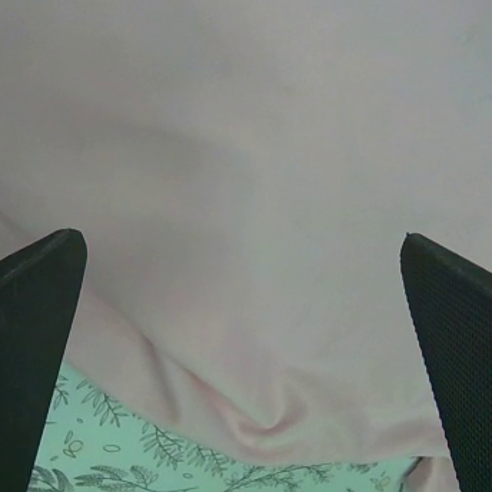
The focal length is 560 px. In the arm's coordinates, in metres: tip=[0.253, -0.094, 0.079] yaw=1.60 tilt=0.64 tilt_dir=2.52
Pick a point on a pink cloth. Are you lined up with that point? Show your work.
Pink cloth: pixel (246, 57)
Spot straight below the gripper: (168, 168)
Offset right in the image: about 0.030 m
Offset up in the image: about 0.038 m
Image right, in the arm's axes = (cos(yaw), sin(yaw)) = (cos(1.60), sin(1.60)) = (-0.029, 1.000)
Image up, in the arm's axes = (-sin(yaw), cos(yaw)) = (-1.000, -0.029)
Move = offset right * image right + offset up * image up = 0.030 * (-0.029, 1.000) + 0.038 * (-1.000, -0.029) = (-0.039, 0.029) m
New position = tip + move = (0.253, -0.094) + (-0.039, 0.029) = (0.214, -0.065) m
Length of the move = sqrt((-0.039)^2 + 0.029^2) = 0.049 m
Lined up (within 0.02 m)? 0.049 >= 0.02, so no
